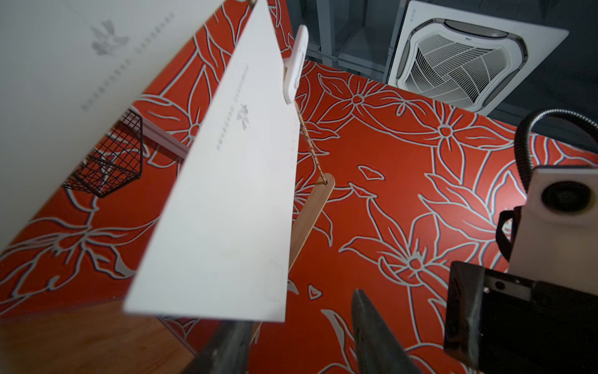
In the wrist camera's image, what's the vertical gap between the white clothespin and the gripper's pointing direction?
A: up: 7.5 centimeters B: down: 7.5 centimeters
A
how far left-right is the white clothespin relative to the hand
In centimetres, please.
left: 0.9 centimeters
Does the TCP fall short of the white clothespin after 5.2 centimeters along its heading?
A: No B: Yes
B
